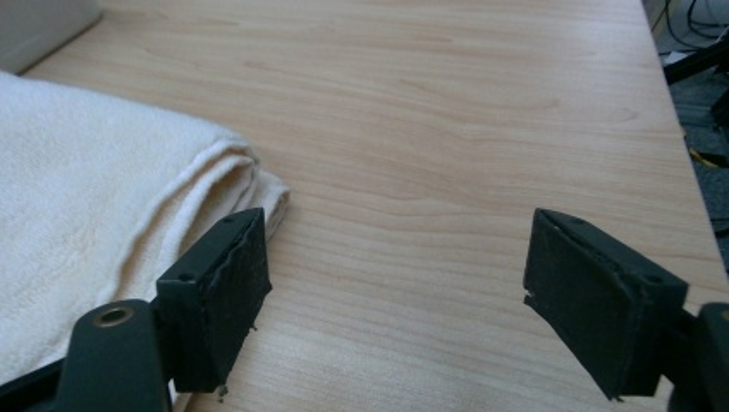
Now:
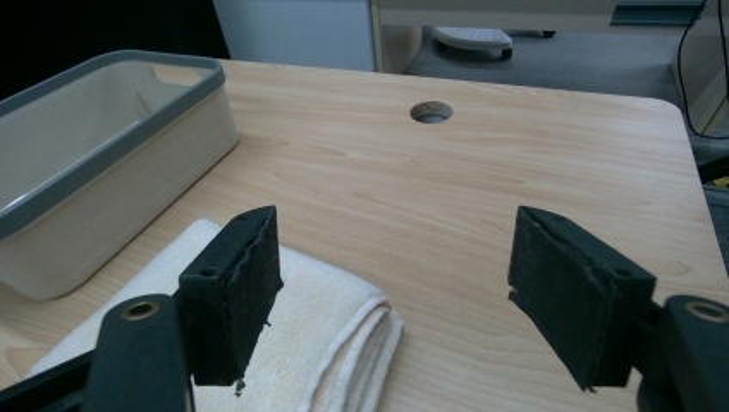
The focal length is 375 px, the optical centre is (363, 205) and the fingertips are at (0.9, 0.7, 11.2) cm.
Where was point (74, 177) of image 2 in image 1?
out of view
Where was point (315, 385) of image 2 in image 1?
[125, 255]
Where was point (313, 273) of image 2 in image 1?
[143, 118]
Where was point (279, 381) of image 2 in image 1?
[80, 261]
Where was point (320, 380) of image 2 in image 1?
[133, 249]
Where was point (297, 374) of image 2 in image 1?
[107, 247]
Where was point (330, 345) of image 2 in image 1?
[151, 201]
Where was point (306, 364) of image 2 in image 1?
[117, 232]
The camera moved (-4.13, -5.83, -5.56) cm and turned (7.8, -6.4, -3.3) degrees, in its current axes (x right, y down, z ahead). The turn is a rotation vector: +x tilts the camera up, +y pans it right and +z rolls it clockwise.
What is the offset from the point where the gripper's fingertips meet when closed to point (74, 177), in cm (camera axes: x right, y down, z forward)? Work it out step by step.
In image 1: out of view, so can't triangulate
Estimated depth ≈ 26.9 cm
Right of the camera ≈ -21.0 cm
Down from the camera ≈ -2.0 cm
Offset = (right, down, depth) − fingertips = (-21.0, -2.0, 26.9) − (0.9, 0.7, 11.2) = (-21.9, -2.7, 15.7) cm
Between the fingers? no
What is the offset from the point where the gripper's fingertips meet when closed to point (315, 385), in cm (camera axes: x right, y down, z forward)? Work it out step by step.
In image 1: (125, 255)
Lens distortion: small
Corrected for the turn = (125, 255) rotated by (-7.8, 6.4, 3.3) degrees = (171, 291)
Disparity in x = 171 − 315 = -144 px
Pixels from centre = 171 − 363 = -192 px
Depth = (focal length × move right − pixels from centre × move ahead) / disparity = (375 × (-4.13) − (-192) × (-5.56)) / (-144) = (-1548.75 − 1067.52) / (-144) = -2616.27 / (-144) = 18.2 cm
Right of the camera = (x − centre x) × depth / focal length = (315 − 363) × 18.2 / 375 = -2.3 cm
Down from the camera = (y − centre y) × depth / focal length = (385 − 205) × 18.2 / 375 = 8.7 cm
Offset = (right, down, depth) − fingertips = (-2.3, 8.7, 18.2) − (0.9, 0.7, 11.2) = (-3.2, 8.0, 7.0) cm
Between the fingers? no
